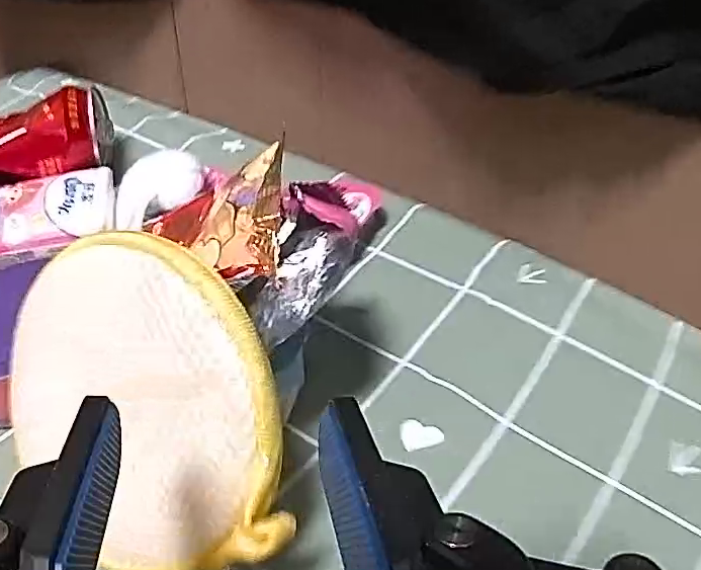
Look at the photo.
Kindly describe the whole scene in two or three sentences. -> A green surface patterned with white grid lines, hearts and other small shapes holds a cluster of items, including a crushed red can, a white and pink package, and shiny gold and silvery wrappers. In front of them is a round, pale item with a yellow edge and a small yellow loop, near the black and blue jaws of a gripper. A plain brown area and some black material are visible in the background.
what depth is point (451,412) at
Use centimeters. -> That's 23cm.
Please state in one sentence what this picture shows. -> The picture shows a gripper with two blue-lined jaws near a round, pale item with yellow edging, beside a pile of assorted items on a green surface with a white grid.
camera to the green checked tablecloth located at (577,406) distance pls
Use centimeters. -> It's 23cm away.
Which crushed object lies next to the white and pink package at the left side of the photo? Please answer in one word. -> Can
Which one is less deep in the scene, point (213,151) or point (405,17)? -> That's point (405,17).
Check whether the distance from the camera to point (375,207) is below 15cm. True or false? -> False
